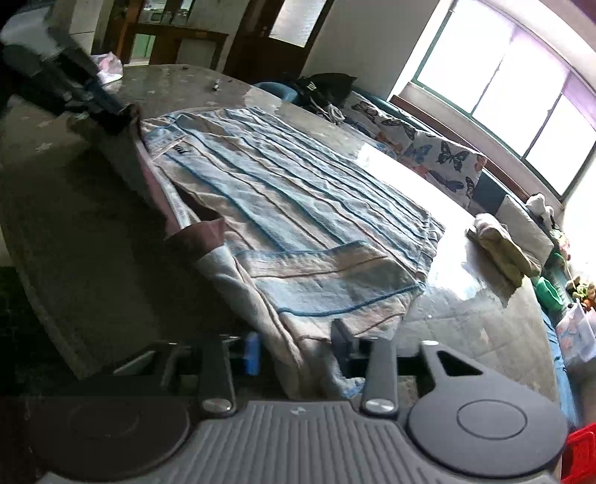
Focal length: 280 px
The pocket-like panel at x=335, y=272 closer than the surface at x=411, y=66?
Yes.

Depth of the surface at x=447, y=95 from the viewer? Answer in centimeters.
About 210 centimeters.

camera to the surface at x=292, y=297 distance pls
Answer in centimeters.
About 19 centimeters.

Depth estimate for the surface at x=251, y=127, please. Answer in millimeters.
About 422 millimeters.

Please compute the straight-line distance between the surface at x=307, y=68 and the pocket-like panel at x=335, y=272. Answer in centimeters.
About 236 centimeters.

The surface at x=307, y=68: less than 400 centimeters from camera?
Yes.

